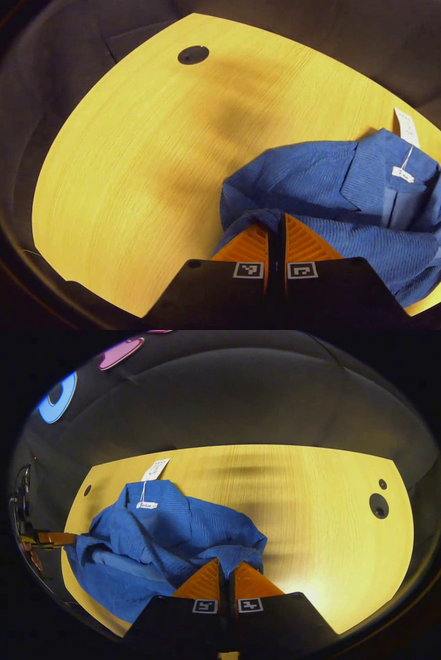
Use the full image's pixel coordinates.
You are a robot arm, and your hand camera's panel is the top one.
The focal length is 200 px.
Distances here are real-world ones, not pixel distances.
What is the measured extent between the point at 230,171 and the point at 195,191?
0.173ft

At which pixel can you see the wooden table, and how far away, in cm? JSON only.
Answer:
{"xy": [142, 157], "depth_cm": 26.0}

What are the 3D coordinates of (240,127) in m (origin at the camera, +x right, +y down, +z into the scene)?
(0.025, -0.056, 0.254)

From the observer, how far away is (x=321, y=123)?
0.799ft

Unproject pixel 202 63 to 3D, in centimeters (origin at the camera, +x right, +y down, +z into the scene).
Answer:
(-4.2, -19.4, 29.4)

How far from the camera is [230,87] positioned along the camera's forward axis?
0.274 m

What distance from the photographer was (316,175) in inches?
8.58

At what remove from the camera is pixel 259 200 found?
0.711 feet

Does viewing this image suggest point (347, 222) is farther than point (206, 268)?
Yes

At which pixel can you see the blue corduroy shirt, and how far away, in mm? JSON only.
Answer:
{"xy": [353, 199], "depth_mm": 201}

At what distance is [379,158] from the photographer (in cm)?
20.6

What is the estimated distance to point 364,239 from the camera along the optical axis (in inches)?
5.29

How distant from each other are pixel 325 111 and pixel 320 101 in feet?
0.067

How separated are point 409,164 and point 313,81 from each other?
0.229m

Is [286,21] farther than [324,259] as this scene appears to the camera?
Yes

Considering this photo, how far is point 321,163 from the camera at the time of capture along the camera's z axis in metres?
0.220

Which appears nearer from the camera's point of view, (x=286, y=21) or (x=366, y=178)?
(x=366, y=178)

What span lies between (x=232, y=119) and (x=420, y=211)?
1.126ft

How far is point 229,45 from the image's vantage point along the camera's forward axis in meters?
0.301
